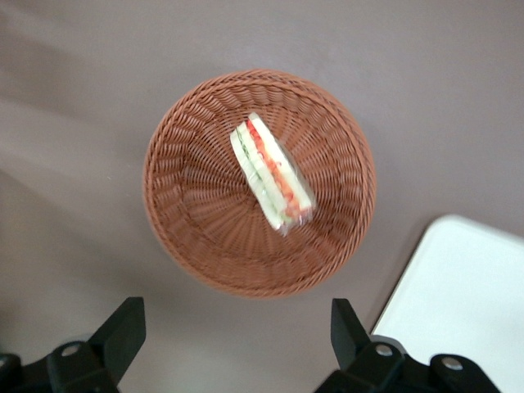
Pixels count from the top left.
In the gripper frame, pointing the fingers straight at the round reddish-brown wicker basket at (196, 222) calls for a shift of 8.4 centimetres left and 2.8 centimetres down.
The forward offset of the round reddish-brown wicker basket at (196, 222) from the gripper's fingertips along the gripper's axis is 29.7 centimetres.
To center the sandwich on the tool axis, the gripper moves 2.0 centimetres right and 5.1 centimetres up.
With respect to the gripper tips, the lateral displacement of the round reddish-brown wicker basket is 8.4 centimetres left.
